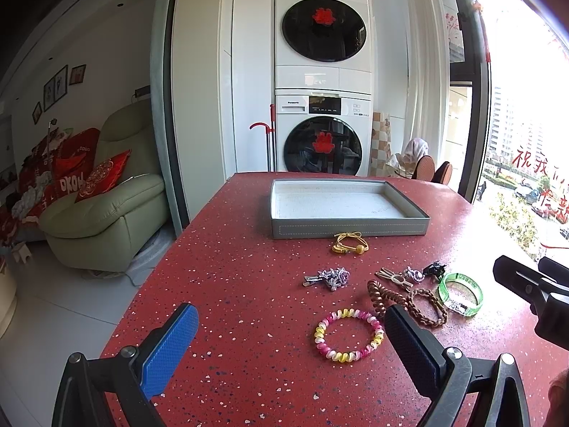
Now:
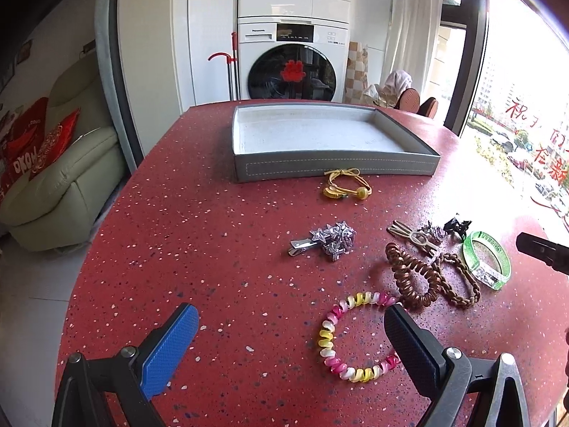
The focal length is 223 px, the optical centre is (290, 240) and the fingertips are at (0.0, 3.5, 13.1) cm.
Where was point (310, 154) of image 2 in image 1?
[326, 221]
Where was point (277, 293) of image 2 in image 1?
[292, 306]
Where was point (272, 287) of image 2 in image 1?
[290, 302]
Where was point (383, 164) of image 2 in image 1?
[381, 228]
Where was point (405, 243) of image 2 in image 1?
[387, 283]
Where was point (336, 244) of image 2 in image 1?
[334, 280]
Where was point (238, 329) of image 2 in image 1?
[264, 324]
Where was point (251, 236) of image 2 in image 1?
[279, 272]
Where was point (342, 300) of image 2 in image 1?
[334, 312]
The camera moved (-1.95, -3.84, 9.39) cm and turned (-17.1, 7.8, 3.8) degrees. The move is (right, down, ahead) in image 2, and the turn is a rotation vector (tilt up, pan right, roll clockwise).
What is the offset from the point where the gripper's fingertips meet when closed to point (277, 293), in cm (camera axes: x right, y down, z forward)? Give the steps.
In image 1: (292, 306)
Lens distortion: small
Without the rotation = (292, 306) rotated by (17.1, -7.8, -3.8) degrees = (264, 239)
Parallax in y = 239 - 293 = -54 px
Pixels from centre = 239 - 240 = -1 px
Depth = (focal length * move down - pixels from centre * move ahead) / parallax = (223 * (-3.84) - (-1) * 9.39) / (-54) = (-856.32 - (-9.39)) / (-54) = -846.93 / (-54) = 15.7 cm
Right of the camera = (x - centre x) * depth / focal length = (277 - 290) * 15.7 / 223 = -0.9 cm
Down from the camera = (y - centre y) * depth / focal length = (293 - 240) * 15.7 / 223 = 3.7 cm
From the fingertips = (right, down, depth) - fingertips = (-0.9, 3.7, 15.7) - (0.0, 3.5, 13.1) = (-0.9, 0.2, 2.6) cm
If I closed now, would that point be between the fingertips? no
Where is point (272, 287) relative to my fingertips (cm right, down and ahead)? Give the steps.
In image 1: (290, 302)
Lens distortion: small
Without the rotation = (290, 302) rotated by (17.1, -7.8, -3.8) degrees = (262, 235)
Parallax in y = 235 - 287 = -52 px
Pixels from centre = 235 - 240 = -5 px
Depth = (focal length * move down - pixels from centre * move ahead) / parallax = (223 * (-3.84) - (-5) * 9.39) / (-52) = (-856.32 - (-46.95)) / (-52) = -809.37 / (-52) = 15.6 cm
Right of the camera = (x - centre x) * depth / focal length = (272 - 290) * 15.6 / 223 = -1.3 cm
Down from the camera = (y - centre y) * depth / focal length = (287 - 240) * 15.6 / 223 = 3.3 cm
From the fingertips = (right, down, depth) - fingertips = (-1.3, 3.3, 15.6) - (0.0, 3.5, 13.1) = (-1.3, -0.2, 2.5) cm
If I closed now, would that point be between the fingertips? no
